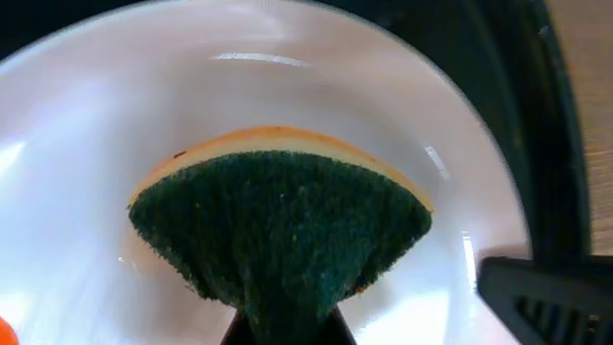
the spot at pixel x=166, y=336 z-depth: 0.12 m
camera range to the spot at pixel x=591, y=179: 0.25 m
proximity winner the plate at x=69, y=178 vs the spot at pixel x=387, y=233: the spot at pixel x=387, y=233
